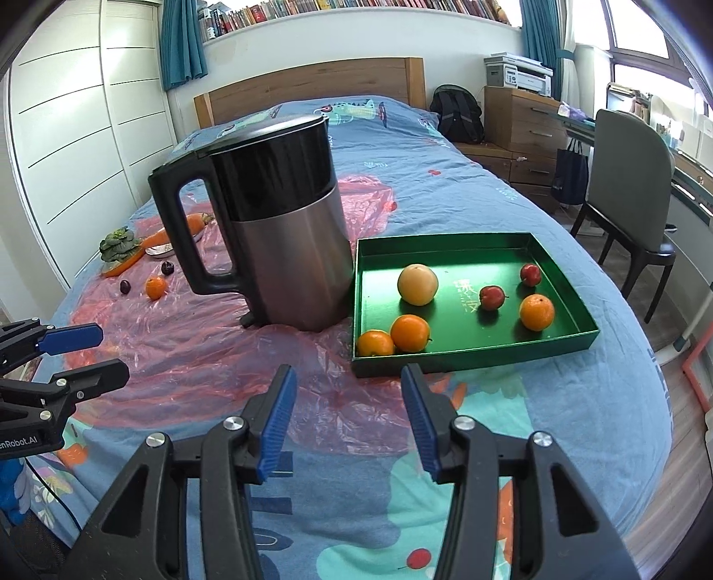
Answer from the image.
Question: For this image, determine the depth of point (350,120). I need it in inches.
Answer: 44.4

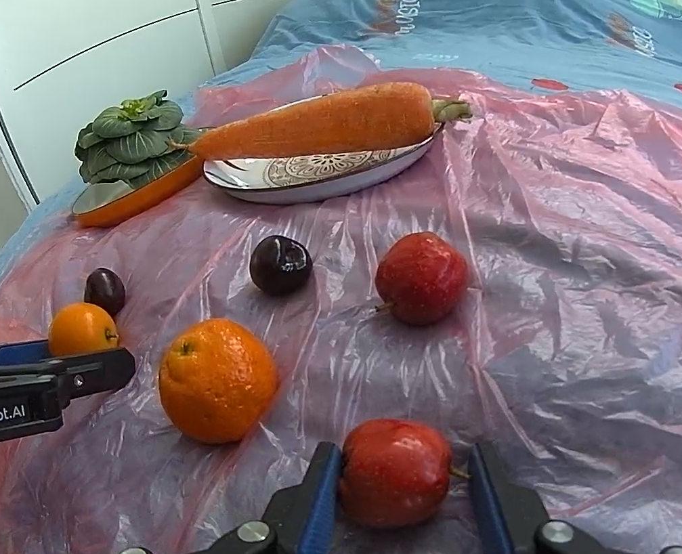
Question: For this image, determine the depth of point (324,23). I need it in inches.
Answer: 35.7

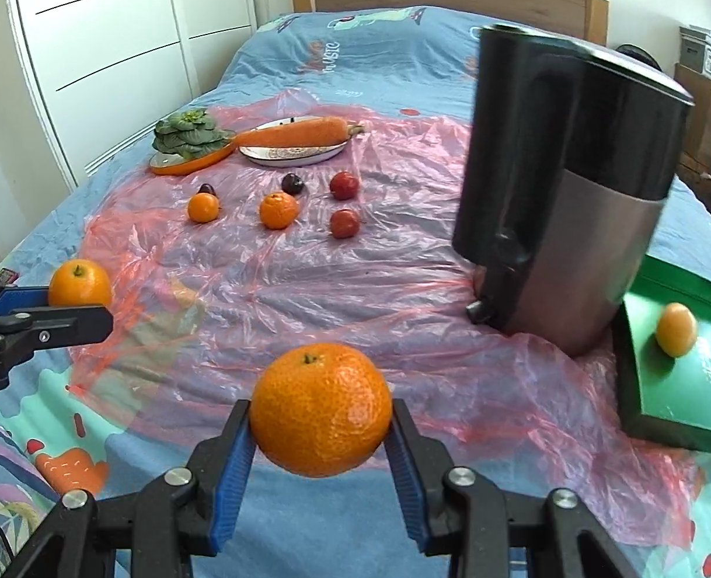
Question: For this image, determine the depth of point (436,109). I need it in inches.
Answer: 27.2

